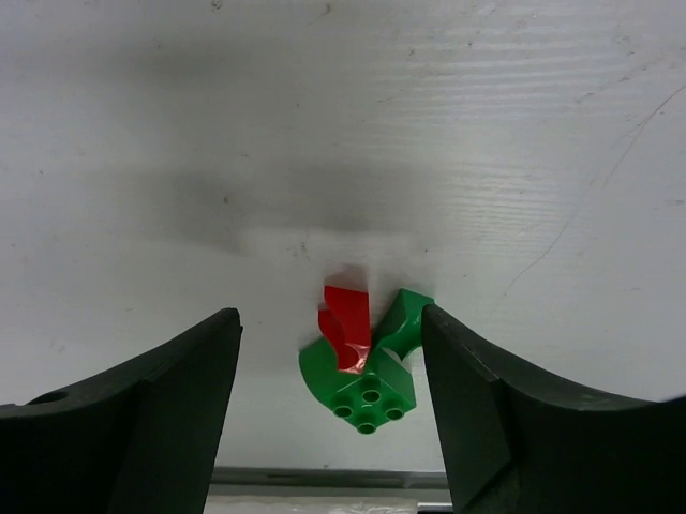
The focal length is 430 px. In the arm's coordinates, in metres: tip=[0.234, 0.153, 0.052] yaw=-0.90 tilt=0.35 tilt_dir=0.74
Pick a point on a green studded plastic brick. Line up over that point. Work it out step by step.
Green studded plastic brick: at (367, 391)
Where the gripper would land: (334, 272)
Gap right in the picture ≈ 0.013 m
Gap up in the picture ≈ -0.046 m
Picture right, in the arm's axes = (cos(yaw), sin(yaw)) = (cos(-0.90), sin(-0.90)) = (0.622, -0.783)
Picture up, in the arm's axes = (-sin(yaw), cos(yaw)) = (0.783, 0.622)
Move = gap right × picture right + gap up × picture up = 0.013 × (0.622, -0.783) + (-0.046) × (0.783, 0.622) = (-0.028, -0.039) m
Target = tip + move = (0.234, 0.153) + (-0.028, -0.039) = (0.206, 0.114) m
Distance to move = √((-0.028)² + (-0.039)²) = 0.048 m
Lined up before the move (within 0.02 m)? 0.048 ≥ 0.02, so no
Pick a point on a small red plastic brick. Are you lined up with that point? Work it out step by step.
Small red plastic brick: at (345, 319)
Where the gripper would land: (334, 272)
Gap right in the picture ≈ 0.005 m
Gap up in the picture ≈ -0.013 m
Picture right, in the arm's axes = (cos(yaw), sin(yaw)) = (cos(-0.90), sin(-0.90)) = (0.622, -0.783)
Picture up, in the arm's axes = (-sin(yaw), cos(yaw)) = (0.783, 0.622)
Move = gap right × picture right + gap up × picture up = 0.005 × (0.622, -0.783) + (-0.013) × (0.783, 0.622) = (-0.007, -0.012) m
Target = tip + move = (0.234, 0.153) + (-0.007, -0.012) = (0.227, 0.141) m
Distance to move = √((-0.007)² + (-0.012)²) = 0.014 m
Lined up (within 0.02 m)? 0.014 < 0.02, so yes
